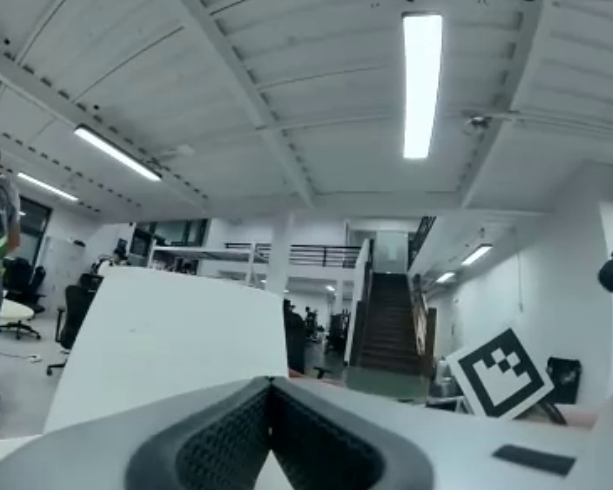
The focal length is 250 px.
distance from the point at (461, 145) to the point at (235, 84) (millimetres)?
Straight line: 2151mm.
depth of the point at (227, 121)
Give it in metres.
Roughly 2.355m from the viewpoint.
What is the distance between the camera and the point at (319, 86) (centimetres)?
I'd estimate 190.6cm.
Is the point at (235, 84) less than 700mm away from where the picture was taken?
no
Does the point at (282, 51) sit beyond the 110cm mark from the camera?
yes
